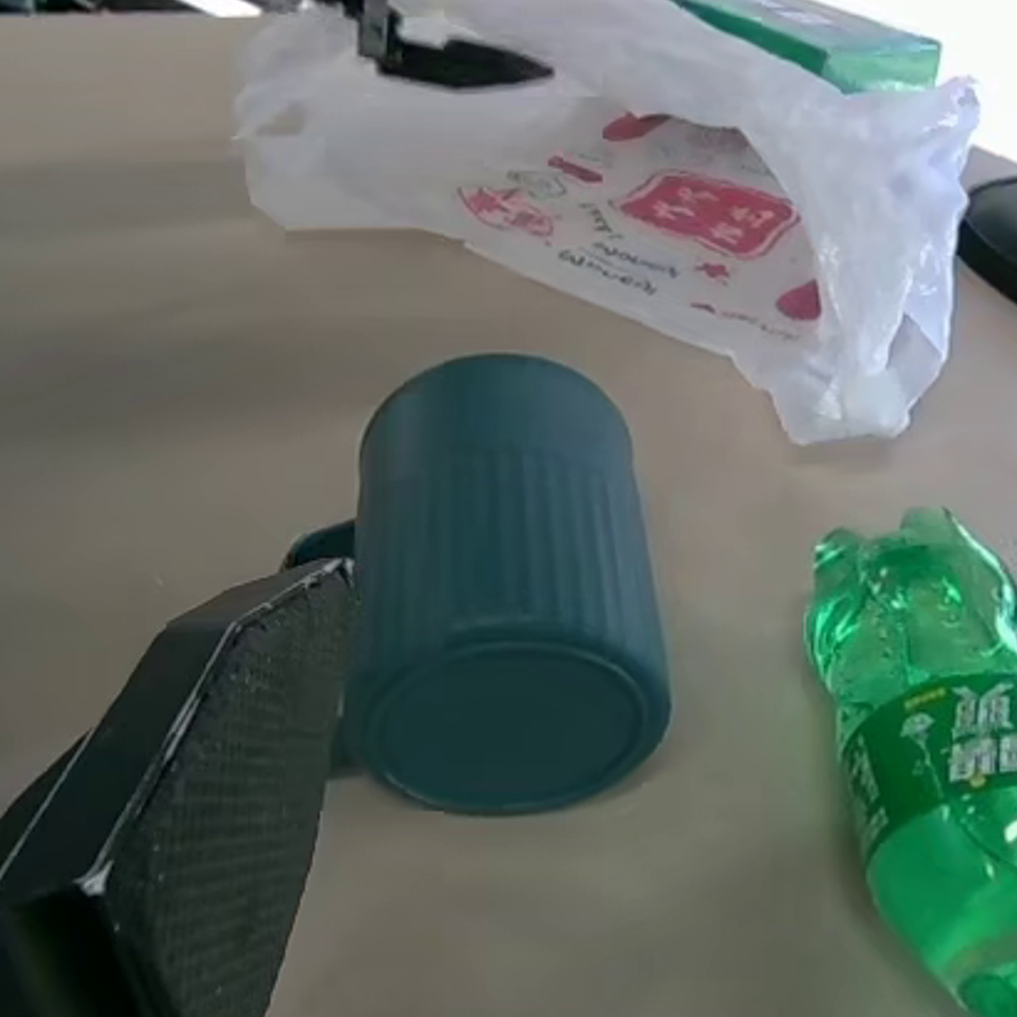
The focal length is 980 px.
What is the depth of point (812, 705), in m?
0.271
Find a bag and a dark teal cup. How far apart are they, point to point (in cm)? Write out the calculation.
Bag: at (688, 182), depth ≈ 56.6 cm
Dark teal cup: at (507, 690), depth ≈ 21.8 cm
Gap across the image ≈ 22.4 cm
Depth gap = 56.6 - 21.8 = 34.8 cm
Distance = sqrt(gap across the image^2 + depth gap^2) = sqrt(22.4^2 + 34.8^2) = 41.4 cm
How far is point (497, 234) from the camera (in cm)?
48.3
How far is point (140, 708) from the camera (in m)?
0.068
